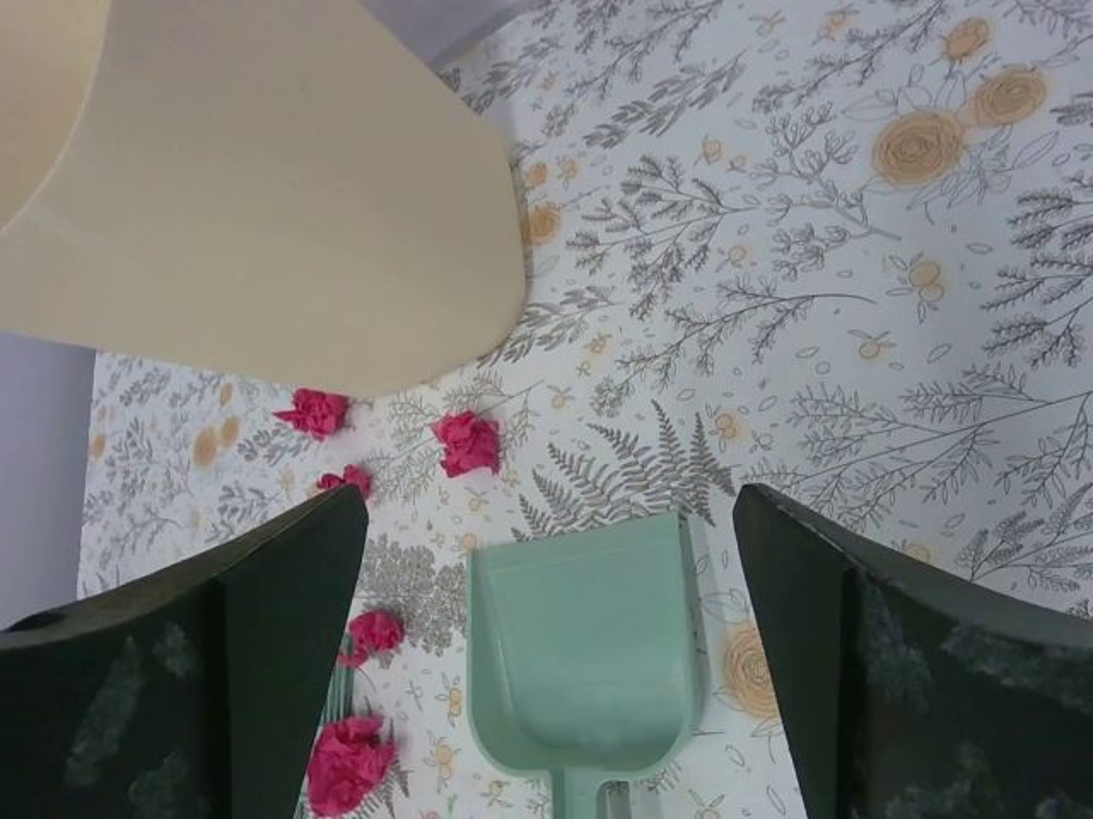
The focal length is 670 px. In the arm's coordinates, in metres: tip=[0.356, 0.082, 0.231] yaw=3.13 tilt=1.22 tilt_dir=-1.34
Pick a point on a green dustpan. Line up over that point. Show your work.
Green dustpan: at (583, 664)
Spot straight below the gripper: (805, 556)
Gap right in the picture ≈ -0.126 m
Gap up in the picture ≈ -0.053 m
Picture right, in the arm's axes = (cos(yaw), sin(yaw)) = (cos(3.13), sin(3.13)) = (-1.000, 0.012)
Picture up, in the arm's axes = (-sin(yaw), cos(yaw)) = (-0.012, -1.000)
Move = gap right · picture right + gap up · picture up = -0.126 · (-1.000, 0.012) + (-0.053) · (-0.012, -1.000) = (0.127, 0.051) m
New position = tip + move = (0.356, 0.082) + (0.127, 0.051) = (0.483, 0.133) m
Length of the move = √(0.127² + 0.051²) = 0.137 m
Lined up before moving (within 0.02 m)? 0.137 ≥ 0.02, so no
